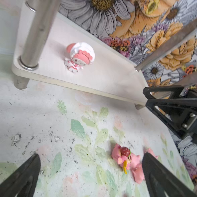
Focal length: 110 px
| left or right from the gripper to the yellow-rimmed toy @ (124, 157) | Right |
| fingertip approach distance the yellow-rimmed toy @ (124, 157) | 12.0 cm |
